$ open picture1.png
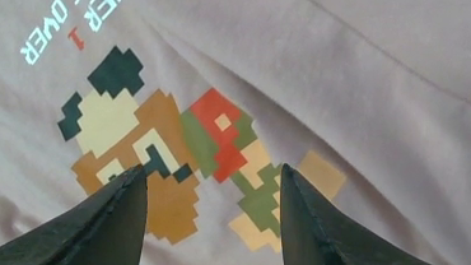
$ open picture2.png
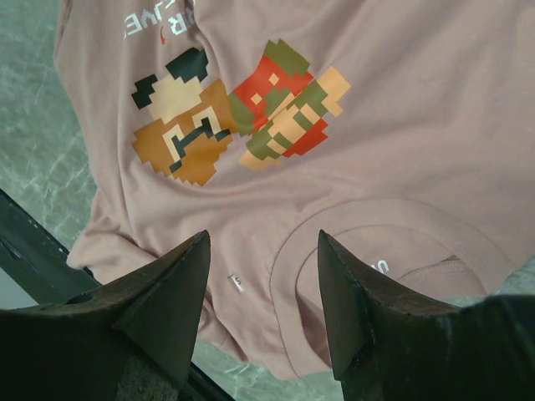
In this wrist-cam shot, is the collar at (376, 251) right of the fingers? yes
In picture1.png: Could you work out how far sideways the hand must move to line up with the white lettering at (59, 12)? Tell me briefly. 9.7 centimeters left, roughly.
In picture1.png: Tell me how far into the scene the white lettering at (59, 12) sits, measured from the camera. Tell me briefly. Roughly 29.9 centimeters.
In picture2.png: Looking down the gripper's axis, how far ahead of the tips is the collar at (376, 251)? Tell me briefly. About 5.1 centimeters along the axis.
